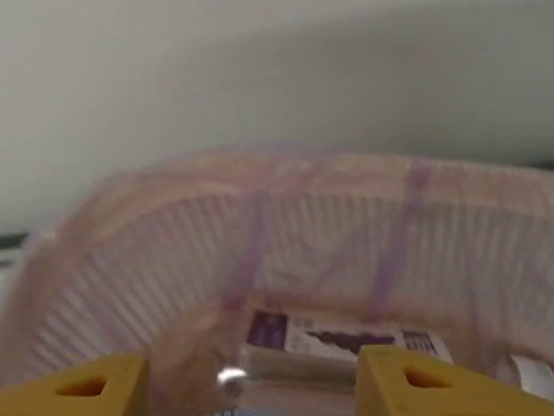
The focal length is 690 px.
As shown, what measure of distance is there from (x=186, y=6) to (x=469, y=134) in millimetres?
272

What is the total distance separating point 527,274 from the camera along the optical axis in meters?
0.29

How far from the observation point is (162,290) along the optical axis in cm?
32.4

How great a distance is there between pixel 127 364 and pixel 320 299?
263mm

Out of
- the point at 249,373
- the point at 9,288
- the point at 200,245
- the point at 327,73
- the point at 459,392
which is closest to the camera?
the point at 459,392

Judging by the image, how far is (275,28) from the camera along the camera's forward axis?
17.94 inches

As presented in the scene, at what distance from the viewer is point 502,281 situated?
0.981 feet

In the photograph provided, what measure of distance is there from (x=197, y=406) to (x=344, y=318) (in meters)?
0.09

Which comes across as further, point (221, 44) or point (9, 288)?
point (221, 44)

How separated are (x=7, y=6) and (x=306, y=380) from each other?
0.957 feet

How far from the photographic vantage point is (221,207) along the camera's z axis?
11.16 inches

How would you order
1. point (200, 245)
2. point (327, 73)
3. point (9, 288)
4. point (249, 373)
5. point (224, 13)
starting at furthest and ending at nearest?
point (327, 73) → point (224, 13) → point (249, 373) → point (200, 245) → point (9, 288)

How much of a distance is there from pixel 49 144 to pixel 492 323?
1.215 feet

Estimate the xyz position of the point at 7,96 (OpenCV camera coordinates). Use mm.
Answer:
(-199, -82, 490)

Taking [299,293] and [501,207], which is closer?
[501,207]

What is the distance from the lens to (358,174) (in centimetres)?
26.3

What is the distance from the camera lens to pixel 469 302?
0.32m

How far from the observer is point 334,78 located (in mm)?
506

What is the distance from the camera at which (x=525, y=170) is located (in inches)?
9.71

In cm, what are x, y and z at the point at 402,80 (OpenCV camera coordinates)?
(9.4, -9.7, 51.3)

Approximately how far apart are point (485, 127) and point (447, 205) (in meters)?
0.33

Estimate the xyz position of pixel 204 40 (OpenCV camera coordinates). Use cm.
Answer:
(-5.0, -11.5, 45.9)

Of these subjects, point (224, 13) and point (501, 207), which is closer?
point (501, 207)
